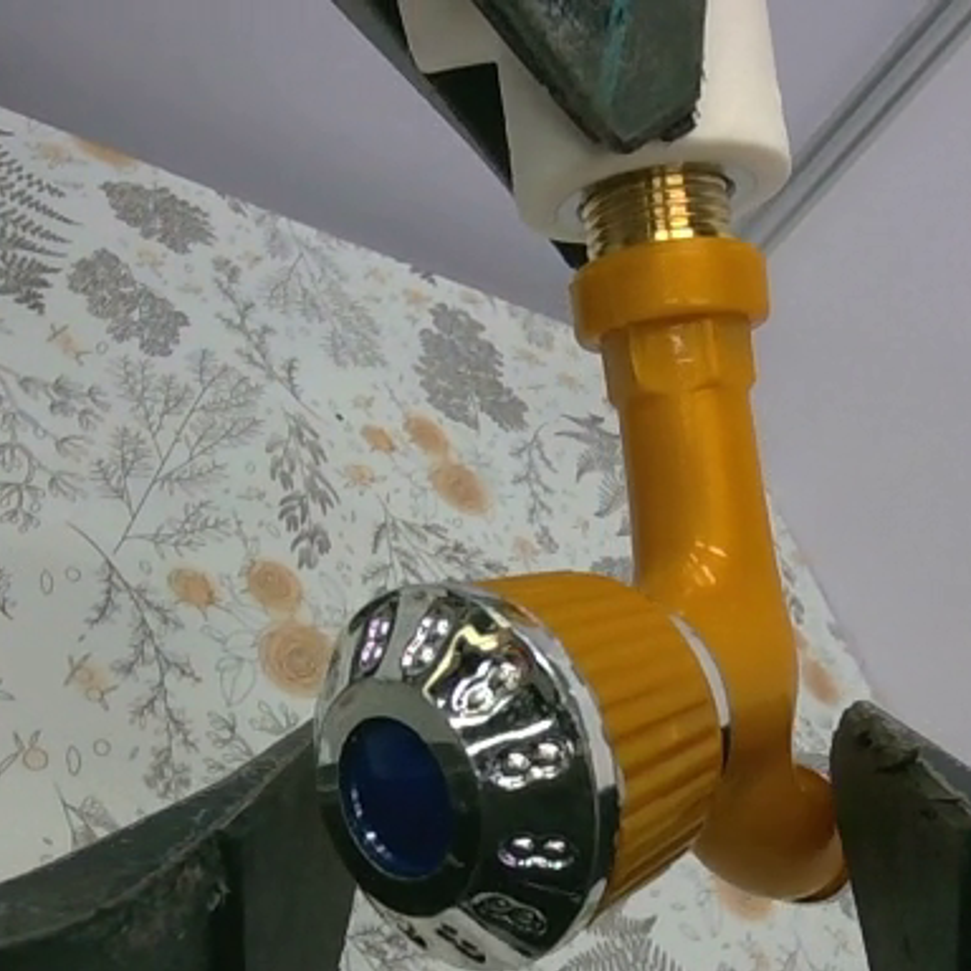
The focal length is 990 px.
> Which direction, left or right, aligns the end effector with the orange tap-shaped plastic faucet @ (683, 481)? It may not be in the frame, in which case answer "absent".
Right.
